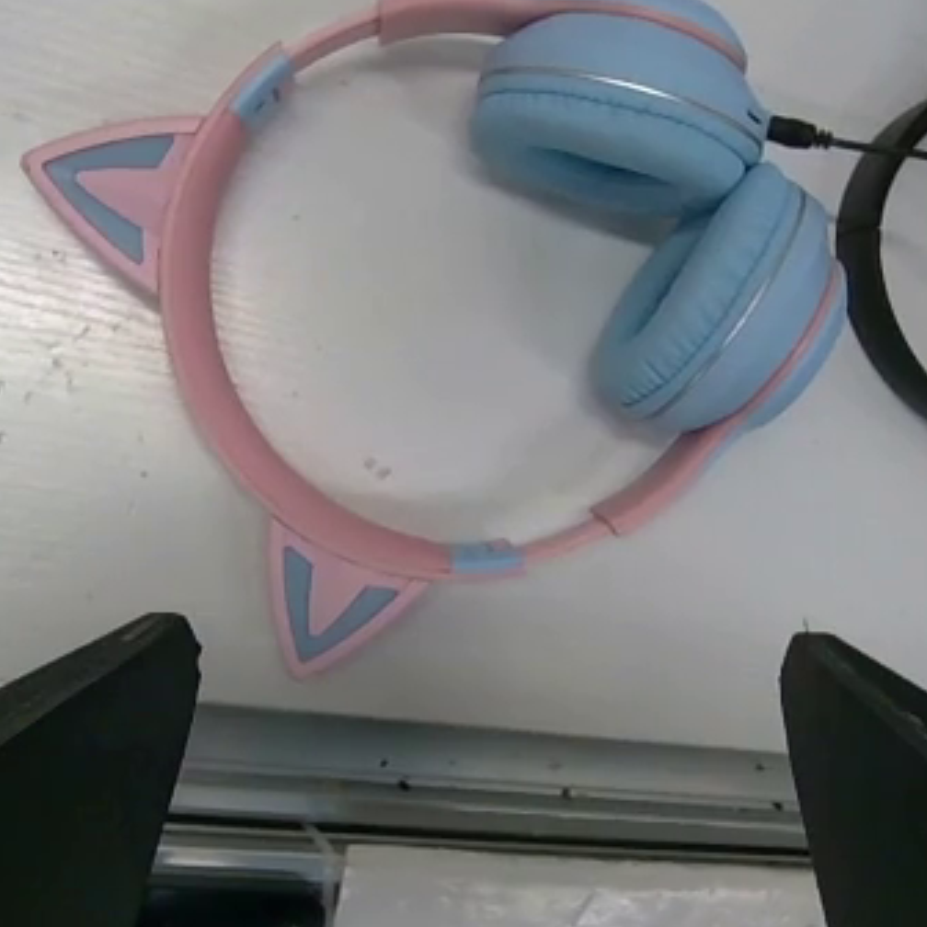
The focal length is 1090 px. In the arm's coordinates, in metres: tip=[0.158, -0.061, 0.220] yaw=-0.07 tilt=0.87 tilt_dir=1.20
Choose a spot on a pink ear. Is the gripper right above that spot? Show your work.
Pink ear: at (106, 180)
Going straight down, the gripper lands at: (304, 537)
Offset right in the image ≈ -0.053 m
Offset up in the image ≈ 0.103 m
Image right, in the arm's axes = (cos(yaw), sin(yaw)) = (cos(-0.07), sin(-0.07)) = (0.998, -0.070)
Image up, in the arm's axes = (-sin(yaw), cos(yaw)) = (0.070, 0.998)
Move = offset right · image right + offset up · image up = -0.053 · (0.998, -0.070) + 0.103 · (0.070, 0.998) = (-0.046, 0.107) m
New position = tip + move = (0.158, -0.061) + (-0.046, 0.107) = (0.112, 0.046) m
Distance to move = √((-0.046)² + 0.107²) = 0.116 m
Lined up (within 0.02 m)? 0.116 ≥ 0.02, so no
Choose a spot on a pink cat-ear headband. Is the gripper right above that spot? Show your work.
Pink cat-ear headband: at (616, 100)
Going straight down, the gripper lands at: (304, 537)
Offset right in the image ≈ 0.082 m
Offset up in the image ≈ 0.124 m
Image right, in the arm's axes = (cos(yaw), sin(yaw)) = (cos(-0.07), sin(-0.07)) = (0.998, -0.070)
Image up, in the arm's axes = (-sin(yaw), cos(yaw)) = (0.070, 0.998)
Move = offset right · image right + offset up · image up = 0.082 · (0.998, -0.070) + 0.124 · (0.070, 0.998) = (0.091, 0.118) m
New position = tip + move = (0.158, -0.061) + (0.091, 0.118) = (0.249, 0.057) m
Distance to move = √(0.091² + 0.118²) = 0.149 m
Lined up (within 0.02 m)? 0.149 ≥ 0.02, so no
